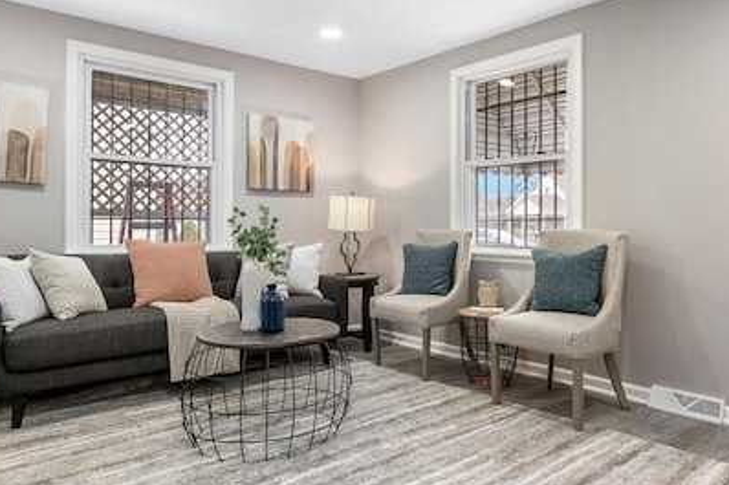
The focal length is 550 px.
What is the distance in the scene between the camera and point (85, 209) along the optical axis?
13.2ft

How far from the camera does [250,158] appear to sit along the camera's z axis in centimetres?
466

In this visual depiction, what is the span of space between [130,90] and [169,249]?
132cm

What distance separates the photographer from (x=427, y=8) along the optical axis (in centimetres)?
358

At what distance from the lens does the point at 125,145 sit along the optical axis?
4.27m

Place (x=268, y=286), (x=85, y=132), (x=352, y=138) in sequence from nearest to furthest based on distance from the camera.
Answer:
(x=268, y=286)
(x=85, y=132)
(x=352, y=138)

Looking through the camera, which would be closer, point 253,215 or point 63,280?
point 63,280

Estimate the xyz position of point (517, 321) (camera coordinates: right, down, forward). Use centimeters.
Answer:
(86, 44, 300)

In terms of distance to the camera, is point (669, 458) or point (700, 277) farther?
point (700, 277)

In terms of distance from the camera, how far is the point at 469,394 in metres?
3.33

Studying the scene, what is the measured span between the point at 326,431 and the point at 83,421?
1.28m

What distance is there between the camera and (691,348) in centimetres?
289

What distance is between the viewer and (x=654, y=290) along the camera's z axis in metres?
3.05

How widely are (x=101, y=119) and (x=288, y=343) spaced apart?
261 centimetres

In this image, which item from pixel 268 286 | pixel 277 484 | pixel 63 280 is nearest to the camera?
pixel 277 484

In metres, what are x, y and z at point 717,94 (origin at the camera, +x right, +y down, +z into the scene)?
(1.89, -0.79, 2.78)

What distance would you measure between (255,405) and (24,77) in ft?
8.51

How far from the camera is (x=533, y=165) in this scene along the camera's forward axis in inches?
155

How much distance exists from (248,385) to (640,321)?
96.5 inches

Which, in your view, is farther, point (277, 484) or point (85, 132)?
point (85, 132)

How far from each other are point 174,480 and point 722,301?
2.77 metres

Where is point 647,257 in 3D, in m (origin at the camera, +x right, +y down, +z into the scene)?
(1.66, 0.09, 3.09)

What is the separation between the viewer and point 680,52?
2.93 meters
